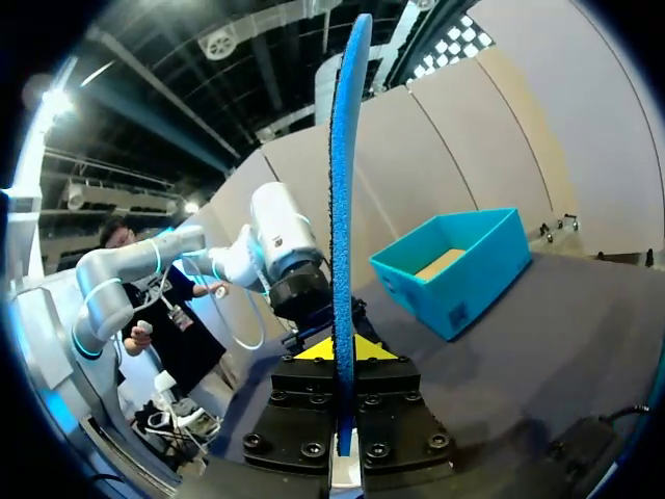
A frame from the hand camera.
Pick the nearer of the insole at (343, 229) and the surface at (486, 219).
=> the insole at (343, 229)
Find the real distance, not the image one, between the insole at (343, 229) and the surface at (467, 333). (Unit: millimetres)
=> 397mm
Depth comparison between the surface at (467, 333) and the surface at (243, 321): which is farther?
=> the surface at (243, 321)
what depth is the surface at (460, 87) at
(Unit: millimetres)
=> 1334mm
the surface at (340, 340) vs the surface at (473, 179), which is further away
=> the surface at (473, 179)
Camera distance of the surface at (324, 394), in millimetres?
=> 70mm
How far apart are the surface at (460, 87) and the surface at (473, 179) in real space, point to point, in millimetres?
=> 889mm
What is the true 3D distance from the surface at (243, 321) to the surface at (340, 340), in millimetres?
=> 1978mm
